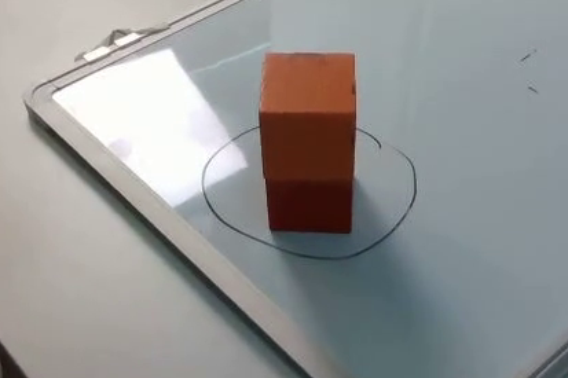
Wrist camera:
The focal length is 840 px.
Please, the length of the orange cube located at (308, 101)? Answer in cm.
10.4

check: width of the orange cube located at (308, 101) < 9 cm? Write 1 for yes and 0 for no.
1

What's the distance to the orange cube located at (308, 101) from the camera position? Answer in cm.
43.2

